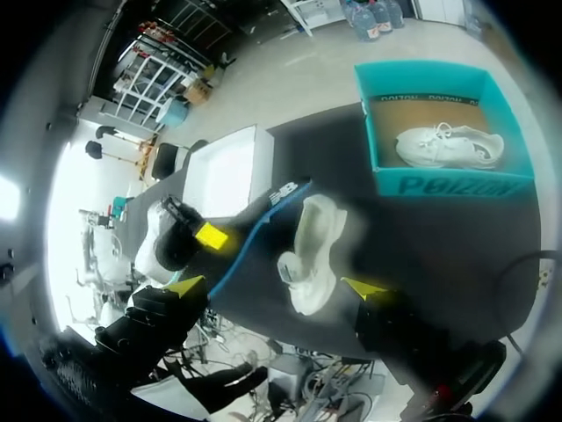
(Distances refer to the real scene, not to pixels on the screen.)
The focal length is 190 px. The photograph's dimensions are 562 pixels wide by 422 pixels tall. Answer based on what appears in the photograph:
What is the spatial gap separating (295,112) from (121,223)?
2748 millimetres

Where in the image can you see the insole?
(255, 230)

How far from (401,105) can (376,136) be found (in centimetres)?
13.6

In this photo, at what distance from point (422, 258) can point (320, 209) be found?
267mm

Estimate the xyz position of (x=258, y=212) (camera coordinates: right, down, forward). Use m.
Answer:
(-0.021, 0.000, 0.230)

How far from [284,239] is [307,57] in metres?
2.190

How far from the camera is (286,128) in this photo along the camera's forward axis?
57.9cm

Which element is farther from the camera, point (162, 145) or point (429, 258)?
point (162, 145)

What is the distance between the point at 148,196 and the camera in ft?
4.262

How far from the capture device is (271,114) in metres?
1.711

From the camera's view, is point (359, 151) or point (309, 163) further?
point (309, 163)

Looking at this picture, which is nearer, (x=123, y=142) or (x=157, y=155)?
(x=157, y=155)

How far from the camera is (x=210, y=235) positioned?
22.3 centimetres

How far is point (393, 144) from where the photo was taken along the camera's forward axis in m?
0.371

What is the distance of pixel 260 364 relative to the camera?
4.236 ft

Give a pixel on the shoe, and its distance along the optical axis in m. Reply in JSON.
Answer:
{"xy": [312, 240], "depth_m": 0.383}

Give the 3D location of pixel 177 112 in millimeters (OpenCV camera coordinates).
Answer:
(-1880, -1910, 2851)

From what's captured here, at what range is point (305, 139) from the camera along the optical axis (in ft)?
1.748

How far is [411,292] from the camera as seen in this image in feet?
1.008
